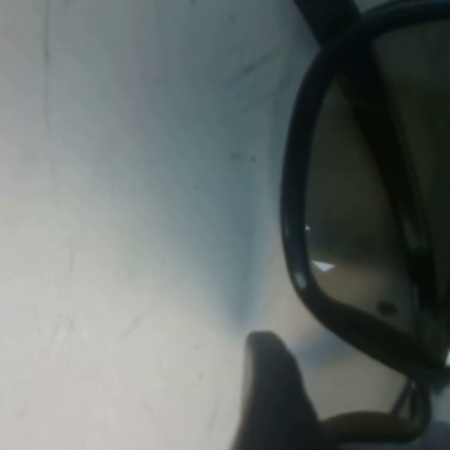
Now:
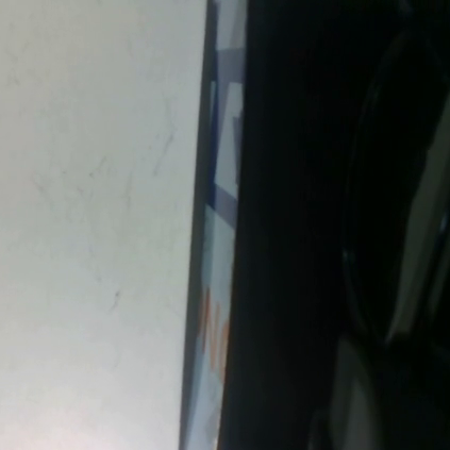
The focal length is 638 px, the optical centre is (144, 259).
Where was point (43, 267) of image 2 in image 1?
out of view
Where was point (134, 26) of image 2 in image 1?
out of view
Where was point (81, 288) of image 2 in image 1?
out of view
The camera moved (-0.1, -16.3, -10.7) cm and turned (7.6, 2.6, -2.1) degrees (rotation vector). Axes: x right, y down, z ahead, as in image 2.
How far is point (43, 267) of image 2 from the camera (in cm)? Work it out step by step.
In image 1: out of view, so can't triangulate
Estimated depth ≈ 18.0 cm
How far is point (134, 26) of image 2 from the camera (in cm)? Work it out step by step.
In image 1: out of view, so can't triangulate
Estimated depth ≈ 16.5 cm
